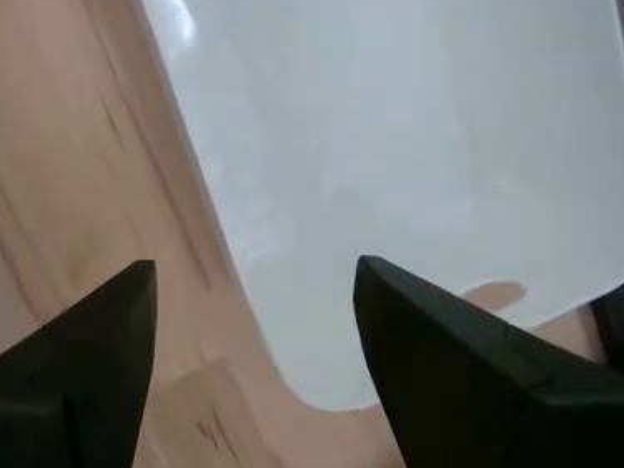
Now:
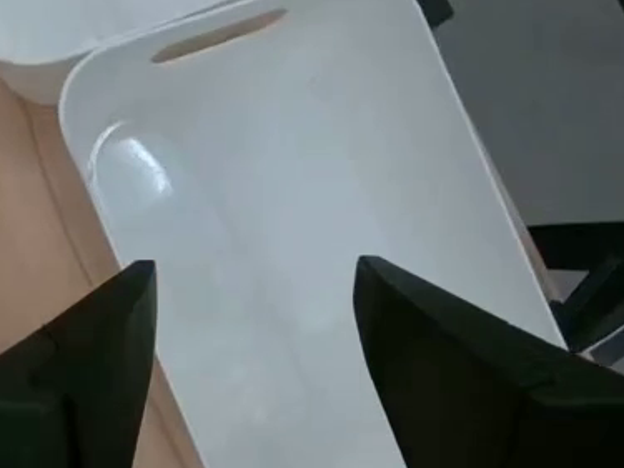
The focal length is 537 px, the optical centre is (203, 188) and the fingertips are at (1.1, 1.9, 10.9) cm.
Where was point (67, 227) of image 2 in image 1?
[92, 10]
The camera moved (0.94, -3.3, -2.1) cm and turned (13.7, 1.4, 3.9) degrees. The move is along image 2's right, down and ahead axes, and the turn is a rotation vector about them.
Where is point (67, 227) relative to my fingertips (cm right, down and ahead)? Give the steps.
Match in image 1: (92, 10)
Lens distortion: small
Corrected for the turn = (92, 10) rotated by (-13.7, -1.4, -3.9) degrees = (77, 152)
Parallax in y = 152 − 227 = -75 px
Pixels from centre = 152 − 188 = -36 px
Depth = (focal length × move down − pixels from centre × move ahead) ÷ parallax = (537 × (-3.3) − (-36) × (-2.1)) ÷ (-75) = (-1772.1 − 75.6) ÷ (-75) = -1847.7 ÷ (-75) = 24.6 cm
Right of the camera = (x − centre x) × depth ÷ focal length = (67 − 203) × 24.6 ÷ 537 = -6.2 cm
Down from the camera = (y − centre y) × depth ÷ focal length = (227 − 188) × 24.6 ÷ 537 = 1.8 cm
Offset = (right, down, depth) − fingertips = (-6.2, 1.8, 24.6) − (1.1, 1.9, 10.9) = (-7.3, -0.1, 13.7) cm
If I closed now, would that point be between the fingertips? no
